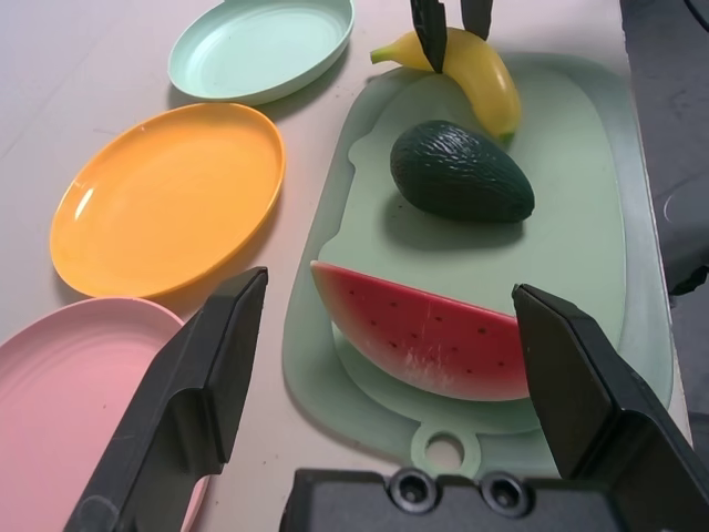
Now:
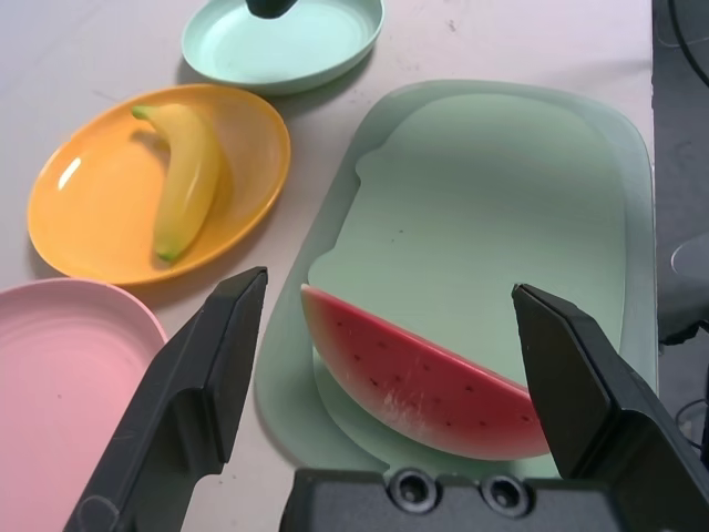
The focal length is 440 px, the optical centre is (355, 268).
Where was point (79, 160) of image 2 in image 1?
[91, 190]
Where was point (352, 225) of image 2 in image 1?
[354, 210]
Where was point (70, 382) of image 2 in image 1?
[112, 395]
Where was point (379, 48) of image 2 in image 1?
[354, 43]
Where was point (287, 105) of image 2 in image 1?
[276, 110]
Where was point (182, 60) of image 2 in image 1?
[171, 86]
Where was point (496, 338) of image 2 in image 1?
[505, 292]
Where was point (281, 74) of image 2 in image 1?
[266, 83]
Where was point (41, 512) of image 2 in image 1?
hidden
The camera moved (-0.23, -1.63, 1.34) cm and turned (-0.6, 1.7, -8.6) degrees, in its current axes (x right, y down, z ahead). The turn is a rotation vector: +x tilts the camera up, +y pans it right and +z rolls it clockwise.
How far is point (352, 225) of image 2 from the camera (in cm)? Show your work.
Same point in image 1: (354, 210)
Lens distortion: small
With the camera's turn undone = (354, 210) rotated by (0.6, -1.7, 8.6) degrees = (350, 205)
Parallax in y = 205 - 225 = -20 px
Pixels from centre = 205 - 268 = -63 px
Depth = (focal length * move down - pixels from centre * move ahead) / parallax = (440 * (-1.63) - (-63) * 1.34) / (-20) = (-717.2 - (-84.42)) / (-20) = -632.78 / (-20) = 31.6 cm
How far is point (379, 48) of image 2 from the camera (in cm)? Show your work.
Same point in image 1: (354, 43)
Lens distortion: small
With the camera's turn undone = (354, 43) rotated by (0.6, -1.7, 8.6) degrees = (375, 39)
Parallax in y = 39 - 48 = -9 px, too small to triangulate
Estimated depth: about 41.8 cm
